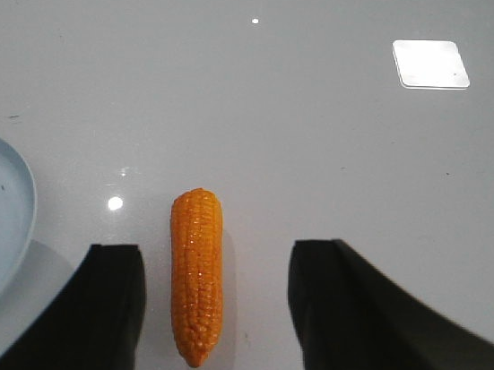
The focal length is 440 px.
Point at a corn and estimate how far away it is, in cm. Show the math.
Position in the image: (195, 212)
Edges: (172, 277), (221, 277)
Size in pixels = 221 - 172 = 49 px
Physical size ~ 3.7 cm
Depth = focal length * physical size / size in pixels = 440 * 3.7 / 49 = 33.2 cm
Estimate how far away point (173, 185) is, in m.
0.42
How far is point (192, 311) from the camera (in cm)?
31.4
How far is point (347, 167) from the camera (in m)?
0.43
